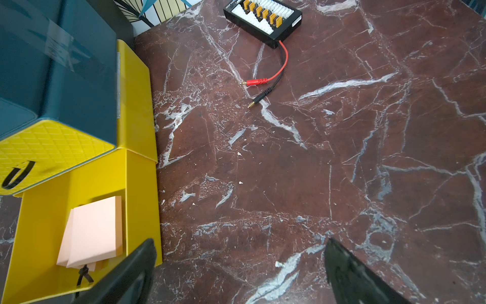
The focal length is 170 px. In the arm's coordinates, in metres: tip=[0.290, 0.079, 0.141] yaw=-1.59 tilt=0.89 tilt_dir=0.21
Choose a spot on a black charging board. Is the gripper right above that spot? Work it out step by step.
Black charging board: at (263, 21)
Going straight down, the gripper lands at: (267, 235)
Offset right in the image ≈ 0.014 m, ignoring height (the point only appears left of the landing spot because of the viewpoint)
Offset up in the image ≈ 0.321 m
Image right, in the arm's axes = (cos(yaw), sin(yaw)) = (cos(-1.59), sin(-1.59)) = (-0.019, -1.000)
Image up, in the arm's axes = (-sin(yaw), cos(yaw)) = (1.000, -0.019)
Move = offset right × image right + offset up × image up = 0.014 × (-0.019, -1.000) + 0.321 × (1.000, -0.019) = (0.321, -0.020) m
Goal = tip + move = (0.290, 0.079) + (0.321, -0.020) = (0.611, 0.059) m
Length of the move = √(0.321² + (-0.020)²) = 0.322 m
Lined up (within 0.02 m)? 0.322 ≥ 0.02, so no
